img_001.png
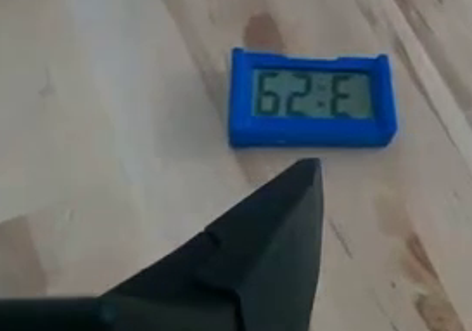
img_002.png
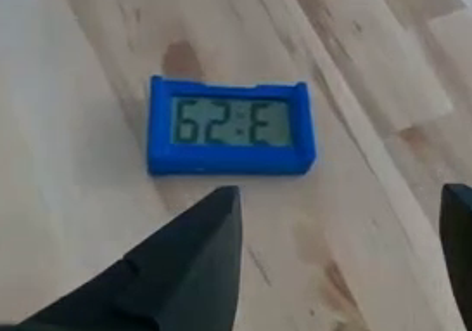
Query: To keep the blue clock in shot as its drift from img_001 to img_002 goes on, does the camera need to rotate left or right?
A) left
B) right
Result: A
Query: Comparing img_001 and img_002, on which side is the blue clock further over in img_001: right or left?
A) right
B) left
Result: A
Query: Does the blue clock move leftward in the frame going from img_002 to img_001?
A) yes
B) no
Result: B
